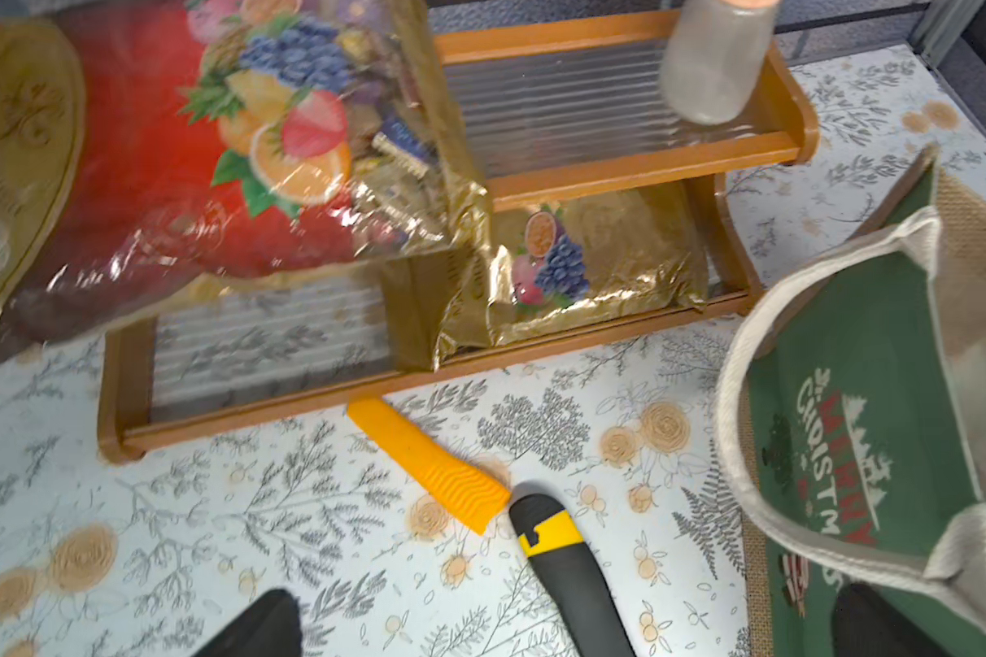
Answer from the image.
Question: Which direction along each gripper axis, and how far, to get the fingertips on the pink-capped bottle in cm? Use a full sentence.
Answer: In gripper coordinates, the offset from the fingertips to the pink-capped bottle is 9.6 centimetres to the right, 7.2 centimetres up and 29.2 centimetres forward.

